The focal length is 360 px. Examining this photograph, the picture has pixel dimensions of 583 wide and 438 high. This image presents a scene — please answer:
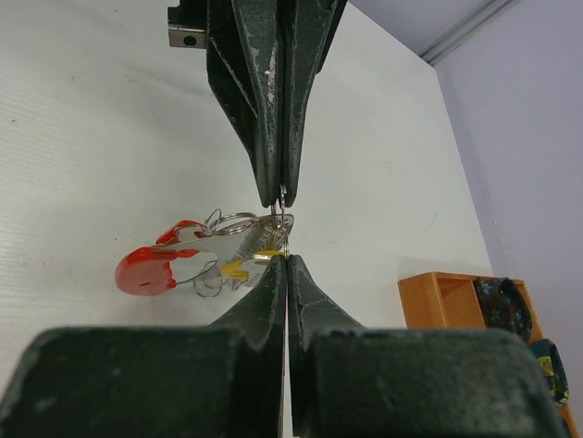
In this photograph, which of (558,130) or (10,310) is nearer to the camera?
(10,310)

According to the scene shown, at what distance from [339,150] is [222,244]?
308 millimetres

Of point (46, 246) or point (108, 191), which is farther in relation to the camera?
point (108, 191)

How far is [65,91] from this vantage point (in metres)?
0.27

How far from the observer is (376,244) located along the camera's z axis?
43.4 centimetres

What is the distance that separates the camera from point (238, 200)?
12.99 inches

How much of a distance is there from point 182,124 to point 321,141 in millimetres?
179

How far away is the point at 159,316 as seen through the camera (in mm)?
252

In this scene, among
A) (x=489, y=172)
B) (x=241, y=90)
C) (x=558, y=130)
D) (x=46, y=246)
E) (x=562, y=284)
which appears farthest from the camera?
(x=489, y=172)

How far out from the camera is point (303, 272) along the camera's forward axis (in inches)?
4.73

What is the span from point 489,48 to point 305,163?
0.56 metres

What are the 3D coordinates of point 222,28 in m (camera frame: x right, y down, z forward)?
(-0.030, -0.082, 0.155)

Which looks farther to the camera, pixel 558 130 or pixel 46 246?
pixel 558 130

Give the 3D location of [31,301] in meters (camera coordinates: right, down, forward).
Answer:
(-0.154, 0.049, 0.211)

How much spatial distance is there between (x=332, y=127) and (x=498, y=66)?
0.45m

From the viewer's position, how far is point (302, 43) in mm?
132

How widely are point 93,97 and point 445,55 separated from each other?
2.505 ft

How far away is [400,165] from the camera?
0.54 m

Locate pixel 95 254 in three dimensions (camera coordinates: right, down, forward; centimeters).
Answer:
(-13.1, 2.4, 24.1)

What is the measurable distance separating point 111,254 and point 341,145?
0.31m

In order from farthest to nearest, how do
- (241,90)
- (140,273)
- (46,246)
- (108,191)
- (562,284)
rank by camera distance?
(562,284) → (108,191) → (46,246) → (140,273) → (241,90)

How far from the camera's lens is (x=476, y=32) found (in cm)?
74.4

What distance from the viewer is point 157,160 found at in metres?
0.29
